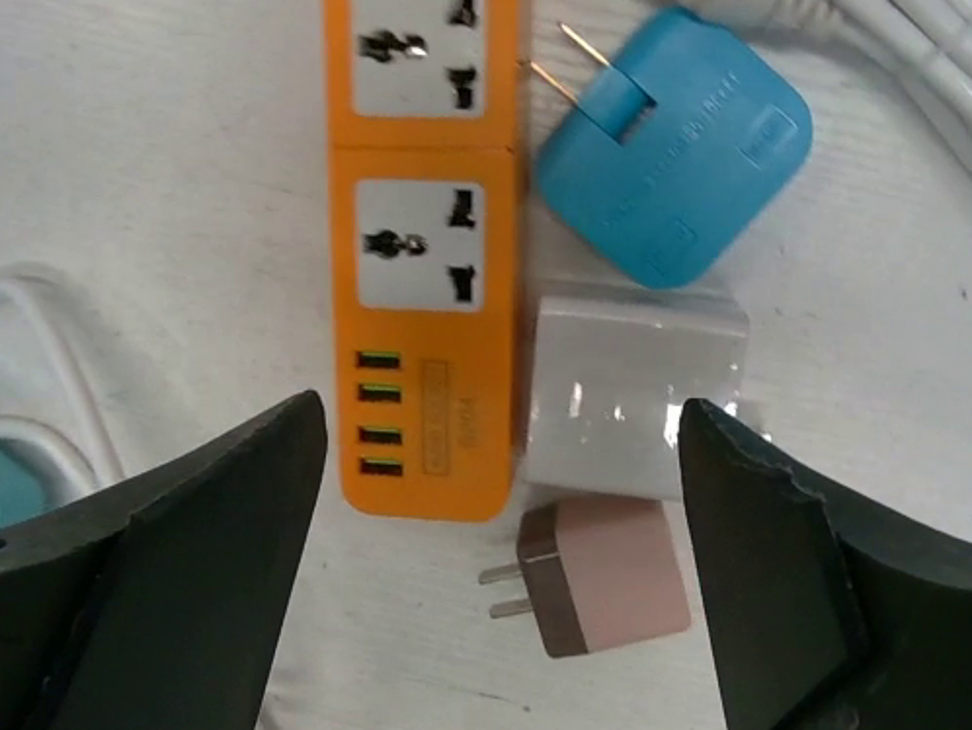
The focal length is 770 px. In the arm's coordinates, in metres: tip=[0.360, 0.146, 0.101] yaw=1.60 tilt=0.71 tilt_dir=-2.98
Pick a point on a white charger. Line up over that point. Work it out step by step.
White charger: at (623, 358)
Going straight down, the gripper lands at: (532, 354)
Offset right in the image ≈ 0.024 m
Offset up in the image ≈ 0.000 m
Image right, in the arm's axes = (cos(yaw), sin(yaw)) = (cos(1.60), sin(1.60)) = (-0.029, 1.000)
Image up, in the arm's axes = (-sin(yaw), cos(yaw)) = (-1.000, -0.029)
Move = offset right × image right + offset up × image up = 0.024 × (-0.029, 1.000) + 0.000 × (-1.000, -0.029) = (-0.001, 0.024) m
New position = tip + move = (0.360, 0.146) + (-0.001, 0.024) = (0.359, 0.170) m
Distance to move = √((-0.001)² + 0.024²) = 0.024 m
Lined up before moving (within 0.02 m)? 0.024 ≥ 0.02, so no
